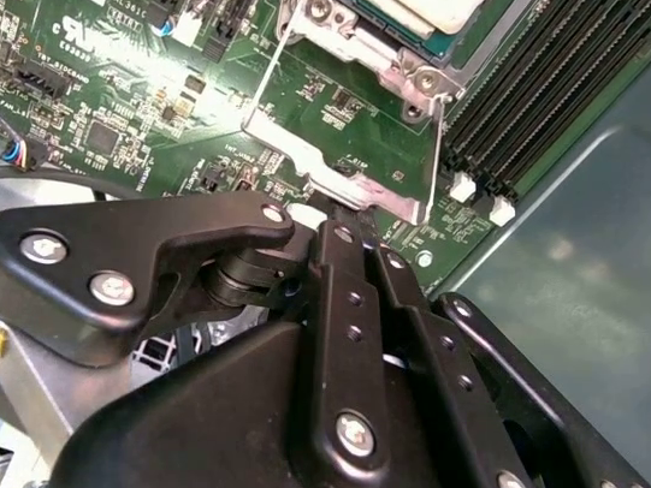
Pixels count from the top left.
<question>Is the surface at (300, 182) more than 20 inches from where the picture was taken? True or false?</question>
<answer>False</answer>
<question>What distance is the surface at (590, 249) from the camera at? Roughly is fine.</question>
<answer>Somewhere near 7 inches.</answer>
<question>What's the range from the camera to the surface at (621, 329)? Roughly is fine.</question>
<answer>6 inches from the camera.</answer>
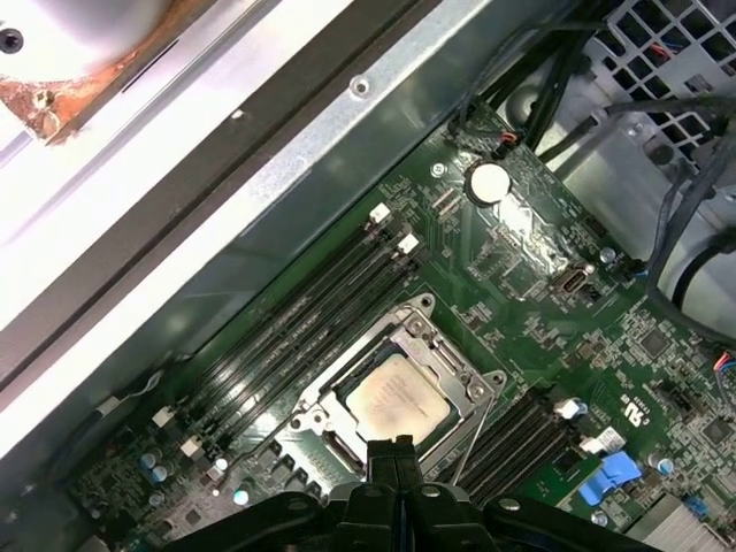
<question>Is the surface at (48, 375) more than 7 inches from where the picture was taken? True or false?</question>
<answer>False</answer>
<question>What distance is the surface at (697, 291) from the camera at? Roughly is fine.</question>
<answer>Somewhere near 10 inches.</answer>
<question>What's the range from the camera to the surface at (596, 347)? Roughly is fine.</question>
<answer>9 inches from the camera.</answer>
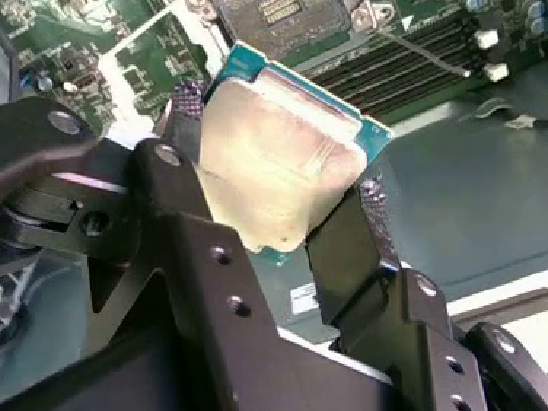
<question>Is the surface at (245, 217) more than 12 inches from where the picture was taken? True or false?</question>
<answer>False</answer>
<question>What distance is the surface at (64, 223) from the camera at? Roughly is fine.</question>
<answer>Somewhere near 4 inches.</answer>
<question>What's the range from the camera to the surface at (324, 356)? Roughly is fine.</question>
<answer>4 inches from the camera.</answer>
